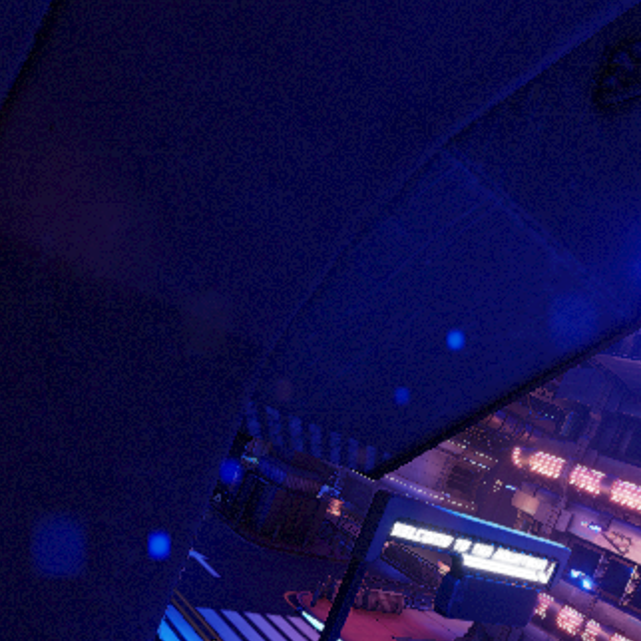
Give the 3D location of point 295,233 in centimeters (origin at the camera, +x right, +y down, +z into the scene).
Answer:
(-19, -63, 510)

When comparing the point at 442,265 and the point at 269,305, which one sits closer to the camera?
the point at 269,305

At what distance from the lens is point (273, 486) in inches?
1338

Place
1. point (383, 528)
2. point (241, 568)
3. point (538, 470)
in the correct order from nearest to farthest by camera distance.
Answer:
point (383, 528)
point (538, 470)
point (241, 568)

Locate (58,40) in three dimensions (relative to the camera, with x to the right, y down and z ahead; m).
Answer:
(-1.46, -1.52, 3.92)

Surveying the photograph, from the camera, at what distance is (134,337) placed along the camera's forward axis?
4.89m

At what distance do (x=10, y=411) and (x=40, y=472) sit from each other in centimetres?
52

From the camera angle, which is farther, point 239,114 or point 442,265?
point 442,265

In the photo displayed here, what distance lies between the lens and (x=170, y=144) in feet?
14.5

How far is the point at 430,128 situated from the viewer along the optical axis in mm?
4813

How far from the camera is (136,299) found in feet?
16.0

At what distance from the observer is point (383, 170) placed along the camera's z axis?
497 cm

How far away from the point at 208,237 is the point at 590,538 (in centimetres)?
2122

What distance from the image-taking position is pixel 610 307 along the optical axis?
26.9 ft

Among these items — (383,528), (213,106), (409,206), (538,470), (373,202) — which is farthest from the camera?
(538,470)

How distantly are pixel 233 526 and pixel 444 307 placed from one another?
2834 cm

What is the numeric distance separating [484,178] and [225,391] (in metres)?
3.25

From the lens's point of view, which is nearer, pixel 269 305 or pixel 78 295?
pixel 78 295

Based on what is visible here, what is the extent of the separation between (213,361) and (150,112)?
1.93 metres

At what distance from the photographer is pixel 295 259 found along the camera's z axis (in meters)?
5.22

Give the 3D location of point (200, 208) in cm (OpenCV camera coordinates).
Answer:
(-85, -75, 471)

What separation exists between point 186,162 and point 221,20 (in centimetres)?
88

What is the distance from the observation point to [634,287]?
329 inches
